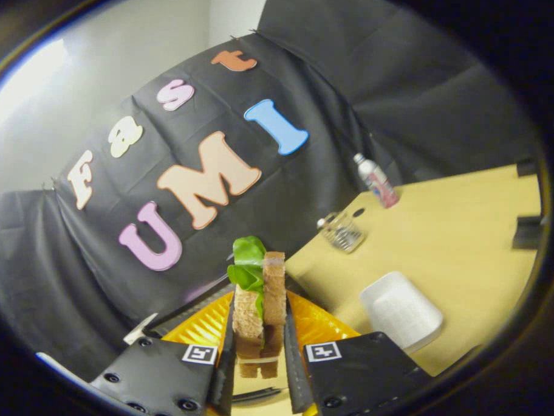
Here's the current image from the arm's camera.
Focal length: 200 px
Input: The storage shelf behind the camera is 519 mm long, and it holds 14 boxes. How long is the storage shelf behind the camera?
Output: 519 mm
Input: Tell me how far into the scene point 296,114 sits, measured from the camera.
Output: Around 0.806 m
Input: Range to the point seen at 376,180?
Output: Around 0.505 m
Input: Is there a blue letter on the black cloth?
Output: Yes, one of the letters on the cloth is blue.
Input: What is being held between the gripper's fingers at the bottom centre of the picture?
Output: It is a sandwich made with brown bread and green leaves.
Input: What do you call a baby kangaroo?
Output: A joey
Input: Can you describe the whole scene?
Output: A gripper holds a sandwich in front of a black cloth backdrop decorated with large colourful letters. To the right is a light wooden table with a bottle, a small clear container and a white tray on it. The view is rounded and dark at the edges, as if through a wide-angle lens.
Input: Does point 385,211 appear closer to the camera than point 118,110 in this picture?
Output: Yes
